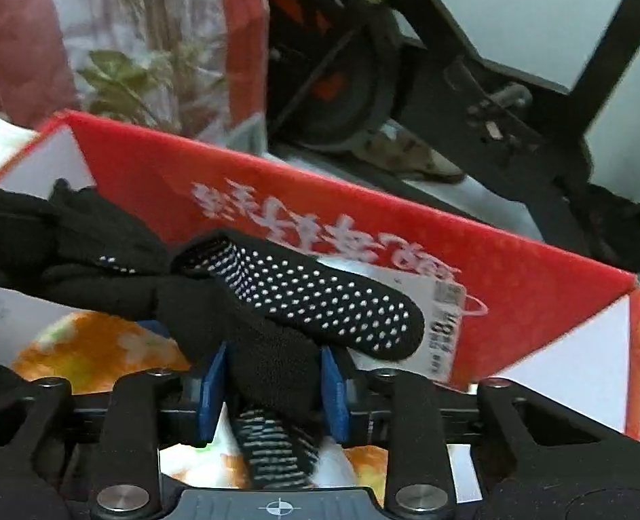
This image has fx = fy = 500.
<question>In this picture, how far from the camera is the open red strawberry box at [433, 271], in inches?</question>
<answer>8.7</answer>
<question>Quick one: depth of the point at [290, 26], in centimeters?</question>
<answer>94.9</answer>
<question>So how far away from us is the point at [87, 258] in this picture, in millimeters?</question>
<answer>174</answer>
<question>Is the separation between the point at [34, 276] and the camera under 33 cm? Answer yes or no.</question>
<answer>yes</answer>
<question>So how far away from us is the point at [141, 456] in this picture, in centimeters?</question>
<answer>6.4</answer>
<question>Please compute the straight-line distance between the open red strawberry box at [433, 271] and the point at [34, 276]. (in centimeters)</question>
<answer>16.4</answer>
